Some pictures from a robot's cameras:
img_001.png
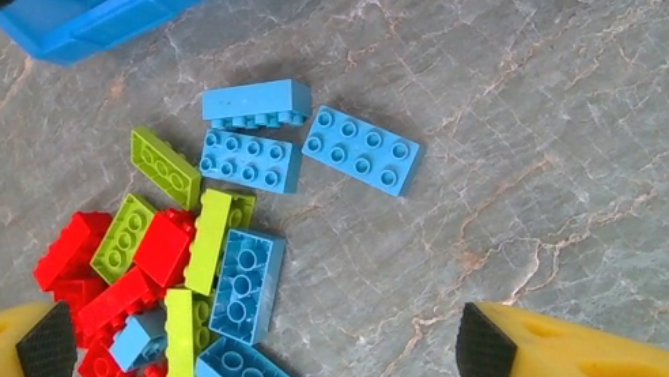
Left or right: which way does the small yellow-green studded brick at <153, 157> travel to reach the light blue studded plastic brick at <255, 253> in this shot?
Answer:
right
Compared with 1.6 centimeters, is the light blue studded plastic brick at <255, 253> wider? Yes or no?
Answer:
yes
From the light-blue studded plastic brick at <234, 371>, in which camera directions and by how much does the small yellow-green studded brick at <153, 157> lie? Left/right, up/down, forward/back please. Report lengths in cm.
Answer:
6.1 centimeters left, 12.5 centimeters up, 5.9 centimeters forward
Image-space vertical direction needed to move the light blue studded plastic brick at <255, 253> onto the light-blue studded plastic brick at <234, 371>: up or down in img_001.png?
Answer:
down
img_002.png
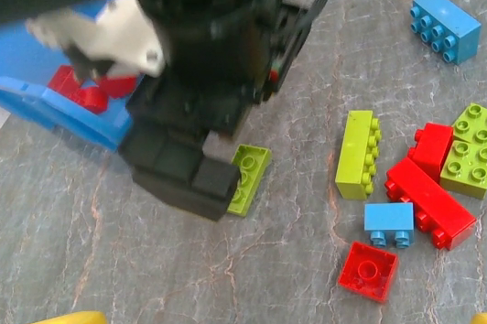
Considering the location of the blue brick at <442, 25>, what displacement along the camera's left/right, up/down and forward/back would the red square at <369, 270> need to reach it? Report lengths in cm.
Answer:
7.1 centimeters right, 19.0 centimeters up, 4.5 centimeters forward
